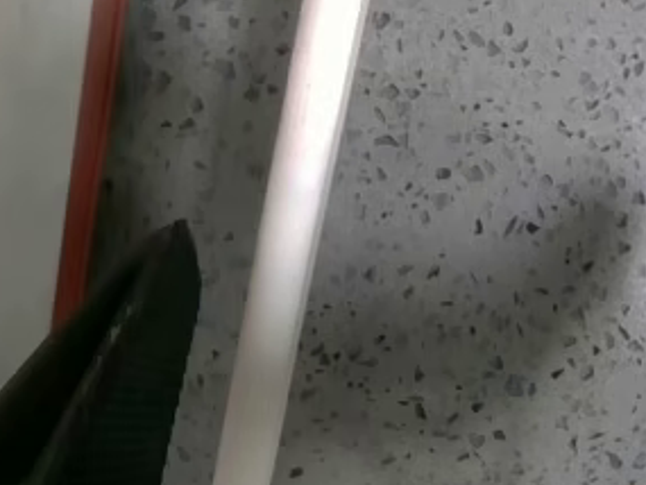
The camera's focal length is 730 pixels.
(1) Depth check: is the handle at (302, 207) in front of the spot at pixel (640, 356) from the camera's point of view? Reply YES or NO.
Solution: YES
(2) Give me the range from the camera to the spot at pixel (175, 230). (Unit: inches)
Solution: 4.4 inches
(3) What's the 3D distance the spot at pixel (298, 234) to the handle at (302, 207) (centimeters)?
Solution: 0.5 centimeters
